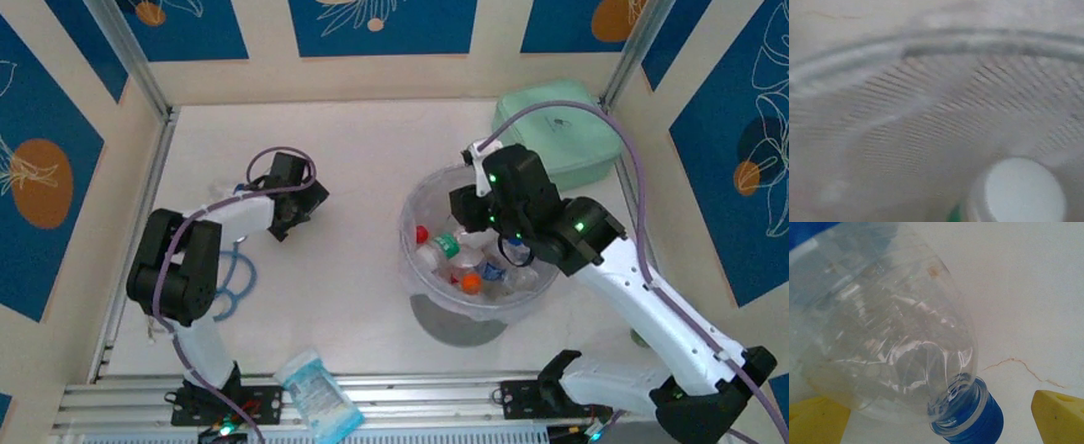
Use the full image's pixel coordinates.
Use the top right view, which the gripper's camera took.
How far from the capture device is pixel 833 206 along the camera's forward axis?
17.8 cm

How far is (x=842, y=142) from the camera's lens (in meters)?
0.14

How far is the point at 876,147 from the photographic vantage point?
153 mm

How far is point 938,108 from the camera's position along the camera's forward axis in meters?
0.14

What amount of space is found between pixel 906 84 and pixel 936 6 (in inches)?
13.82

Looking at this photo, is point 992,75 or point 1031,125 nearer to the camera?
point 992,75

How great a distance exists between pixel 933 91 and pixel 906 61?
17mm

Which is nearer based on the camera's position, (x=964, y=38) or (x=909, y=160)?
(x=964, y=38)

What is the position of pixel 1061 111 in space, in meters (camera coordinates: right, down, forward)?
(0.042, 0.000, 0.139)

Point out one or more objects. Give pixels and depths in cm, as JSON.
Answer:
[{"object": "bin", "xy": [899, 48], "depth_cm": 11.5}]

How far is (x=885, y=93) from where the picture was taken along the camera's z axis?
0.418 feet

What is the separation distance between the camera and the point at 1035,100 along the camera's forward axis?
136 mm

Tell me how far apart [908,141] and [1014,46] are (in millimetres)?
59

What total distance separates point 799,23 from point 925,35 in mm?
399

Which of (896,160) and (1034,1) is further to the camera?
(896,160)

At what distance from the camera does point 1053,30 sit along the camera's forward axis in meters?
0.11

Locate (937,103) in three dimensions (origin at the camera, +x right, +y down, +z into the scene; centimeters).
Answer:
(0.0, -0.2, 13.7)

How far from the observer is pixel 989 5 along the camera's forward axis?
11.2 cm
